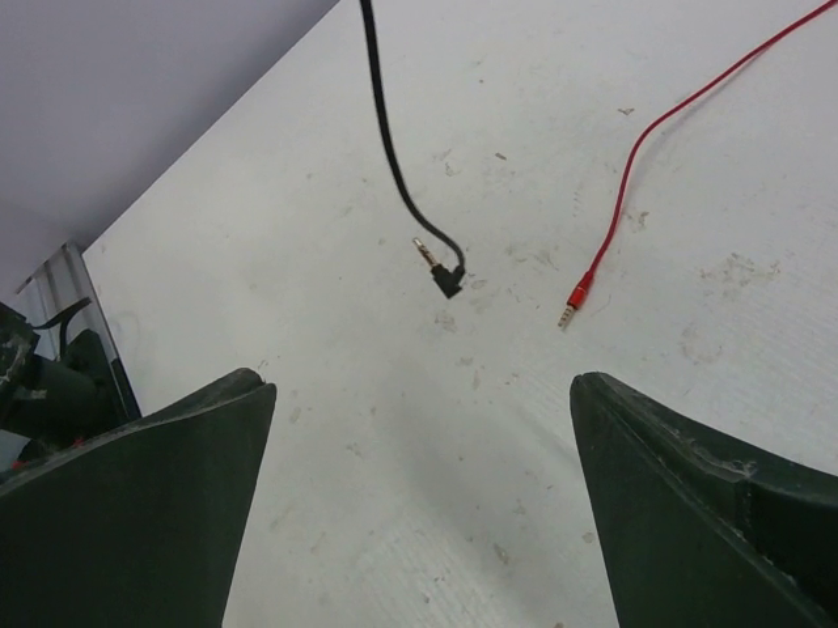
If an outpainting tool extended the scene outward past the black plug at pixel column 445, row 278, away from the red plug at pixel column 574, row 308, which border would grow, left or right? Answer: left
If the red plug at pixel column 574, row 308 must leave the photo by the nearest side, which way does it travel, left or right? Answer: right
